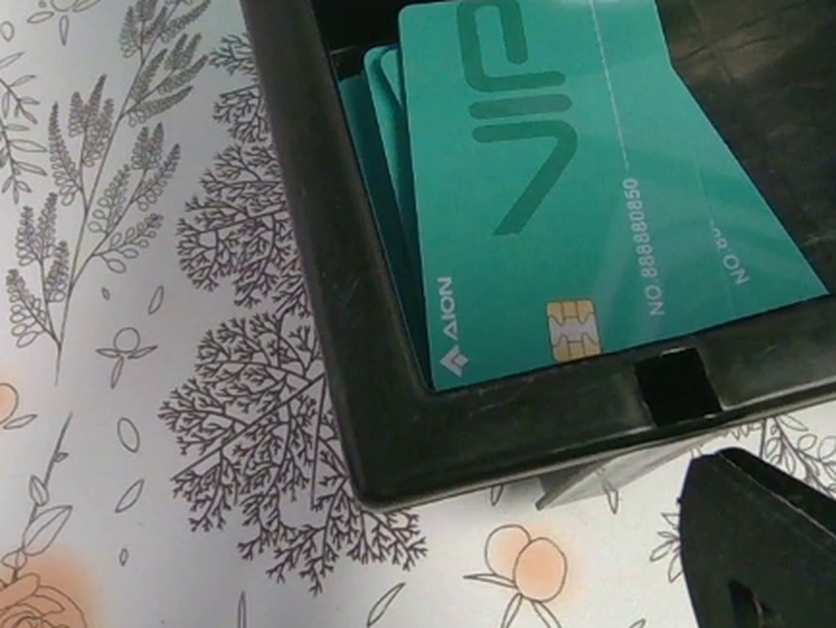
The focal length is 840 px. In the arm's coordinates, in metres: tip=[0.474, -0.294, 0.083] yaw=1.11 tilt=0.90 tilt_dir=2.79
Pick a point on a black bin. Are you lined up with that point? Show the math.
Black bin: pixel (313, 220)
Going straight down, the gripper lands at: (372, 539)
Error right in the picture: about 0.001 m
Error up in the picture: about 0.030 m
Picture right, in the arm's axes = (cos(yaw), sin(yaw)) = (cos(1.11), sin(1.11)) = (0.445, 0.896)
Picture up, in the arm's axes = (-sin(yaw), cos(yaw)) = (-0.896, 0.445)
Move = error right * picture right + error up * picture up = 0.001 * (0.445, 0.896) + 0.030 * (-0.896, 0.445) = (-0.026, 0.014) m
New position = tip + move = (0.474, -0.294) + (-0.026, 0.014) = (0.448, -0.280) m
Length of the move = sqrt((-0.026)^2 + 0.014^2) = 0.030 m
Lined up (within 0.02 m)? 0.030 >= 0.02, so no
